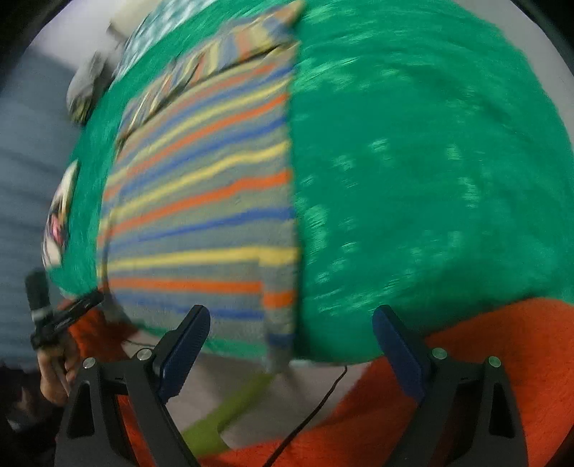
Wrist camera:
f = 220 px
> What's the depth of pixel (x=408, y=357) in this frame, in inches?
2.7in, roughly.
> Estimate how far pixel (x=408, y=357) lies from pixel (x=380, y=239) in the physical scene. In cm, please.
I get 7.7cm.
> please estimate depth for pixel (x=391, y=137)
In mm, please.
Roughly 131mm.
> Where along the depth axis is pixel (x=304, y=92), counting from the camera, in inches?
Looks like 6.4in.
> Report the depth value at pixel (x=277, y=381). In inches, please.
Roughly 26.2in from the viewpoint.
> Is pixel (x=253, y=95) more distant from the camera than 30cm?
no
